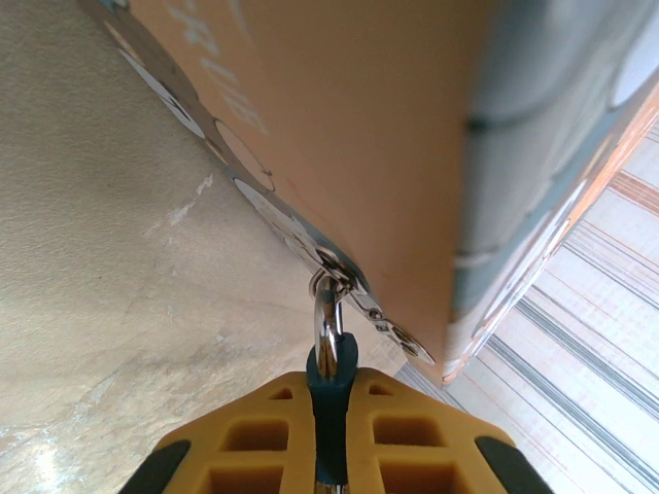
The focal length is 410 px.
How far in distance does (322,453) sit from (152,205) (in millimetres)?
77

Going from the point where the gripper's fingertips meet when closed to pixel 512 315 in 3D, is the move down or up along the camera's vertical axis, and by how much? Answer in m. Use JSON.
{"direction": "down", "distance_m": 0.070}

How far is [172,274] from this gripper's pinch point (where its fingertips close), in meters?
0.071

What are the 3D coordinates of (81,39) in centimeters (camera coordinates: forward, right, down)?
(7.5, -4.6, -3.9)

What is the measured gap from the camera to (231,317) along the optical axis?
0.579 ft

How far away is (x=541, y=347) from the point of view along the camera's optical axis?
0.587 m

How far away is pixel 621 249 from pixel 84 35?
67.8 cm

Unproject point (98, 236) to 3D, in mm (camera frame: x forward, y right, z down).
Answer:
(105, -60, -3)

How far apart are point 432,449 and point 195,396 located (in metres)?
0.171

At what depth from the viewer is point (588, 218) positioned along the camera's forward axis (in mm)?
591

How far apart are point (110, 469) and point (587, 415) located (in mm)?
596

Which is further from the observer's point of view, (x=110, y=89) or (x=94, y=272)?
(x=94, y=272)

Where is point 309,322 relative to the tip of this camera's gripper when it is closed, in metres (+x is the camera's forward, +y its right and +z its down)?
(0.149, -0.012, 0.011)

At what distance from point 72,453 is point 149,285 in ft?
0.292

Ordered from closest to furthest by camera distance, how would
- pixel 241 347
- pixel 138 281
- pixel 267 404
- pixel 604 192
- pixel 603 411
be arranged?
pixel 267 404 < pixel 138 281 < pixel 241 347 < pixel 603 411 < pixel 604 192

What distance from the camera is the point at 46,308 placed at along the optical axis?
10.8 centimetres

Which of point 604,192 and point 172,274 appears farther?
point 604,192

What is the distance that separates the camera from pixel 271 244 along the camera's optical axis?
16.2cm

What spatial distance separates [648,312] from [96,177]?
0.671 meters

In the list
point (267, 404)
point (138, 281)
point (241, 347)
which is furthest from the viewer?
point (241, 347)

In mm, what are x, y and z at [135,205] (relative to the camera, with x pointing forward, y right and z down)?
(107, -51, -11)

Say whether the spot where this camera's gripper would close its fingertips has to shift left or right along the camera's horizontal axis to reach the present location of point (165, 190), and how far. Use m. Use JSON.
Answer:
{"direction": "left", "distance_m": 0.046}

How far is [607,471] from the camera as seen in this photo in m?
0.528

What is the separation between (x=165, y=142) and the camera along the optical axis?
0.332 ft

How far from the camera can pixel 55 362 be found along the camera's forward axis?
12.3cm

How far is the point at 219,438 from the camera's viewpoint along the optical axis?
64mm
